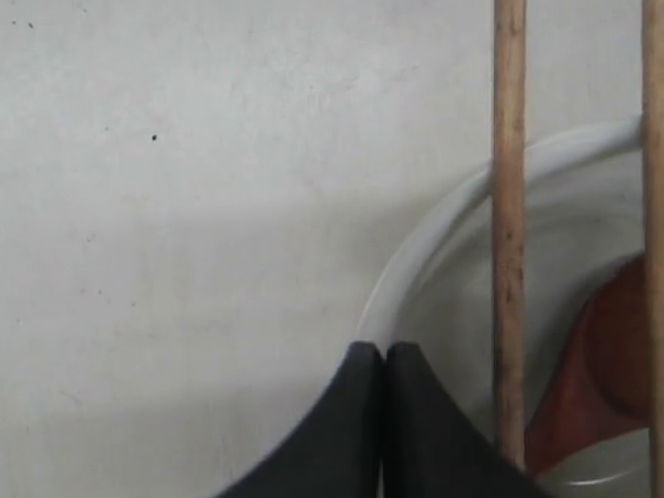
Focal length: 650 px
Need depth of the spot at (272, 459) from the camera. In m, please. about 0.078 m
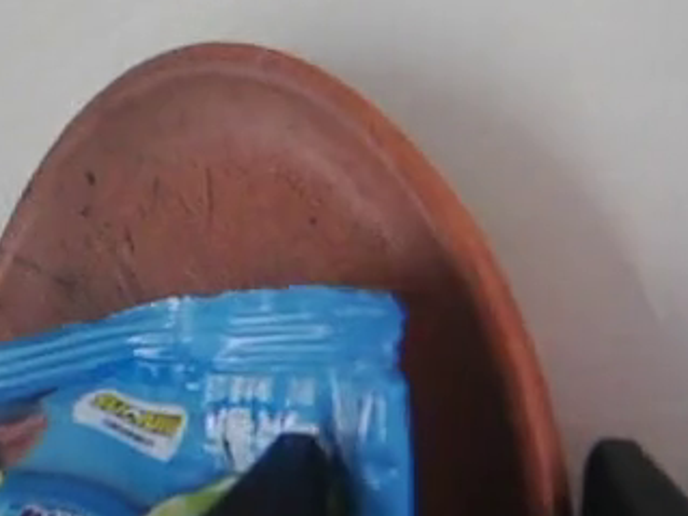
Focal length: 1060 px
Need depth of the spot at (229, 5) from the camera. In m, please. about 0.195 m
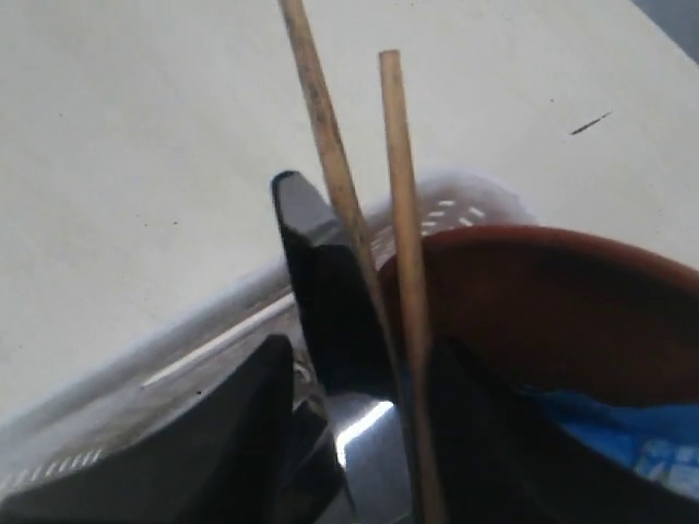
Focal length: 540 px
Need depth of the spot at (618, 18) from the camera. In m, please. about 0.257 m
